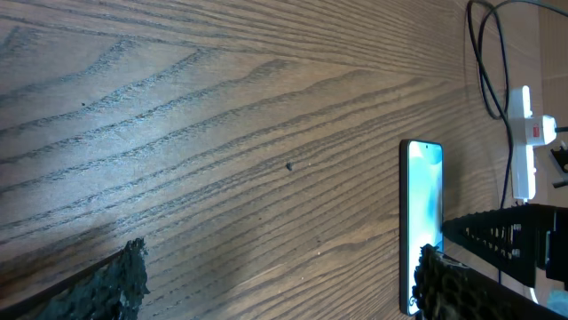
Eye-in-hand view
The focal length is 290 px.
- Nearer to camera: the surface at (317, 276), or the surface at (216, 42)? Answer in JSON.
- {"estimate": "surface at (216, 42)"}
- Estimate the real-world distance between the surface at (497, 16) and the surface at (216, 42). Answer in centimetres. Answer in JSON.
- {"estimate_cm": 54.9}
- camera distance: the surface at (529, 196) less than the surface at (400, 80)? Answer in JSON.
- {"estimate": false}
